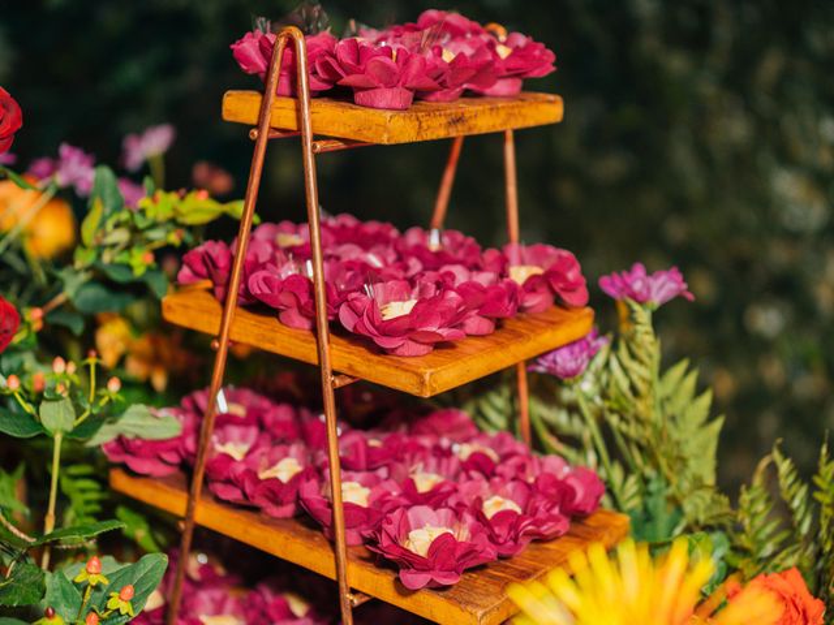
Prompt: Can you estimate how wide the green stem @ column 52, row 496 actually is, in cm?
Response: 0.4

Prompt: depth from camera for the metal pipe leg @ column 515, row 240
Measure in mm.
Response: 1192

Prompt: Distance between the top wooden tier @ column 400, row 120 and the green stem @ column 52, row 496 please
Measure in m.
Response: 0.315

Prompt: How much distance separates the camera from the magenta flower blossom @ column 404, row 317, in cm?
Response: 99.0

